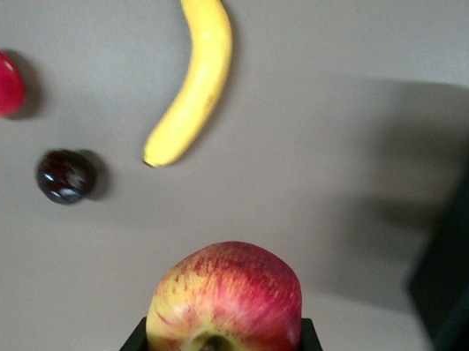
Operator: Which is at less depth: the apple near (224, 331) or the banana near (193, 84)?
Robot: apple
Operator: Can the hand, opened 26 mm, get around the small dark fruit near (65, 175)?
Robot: No.
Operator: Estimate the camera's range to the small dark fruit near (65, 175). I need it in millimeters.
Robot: 362
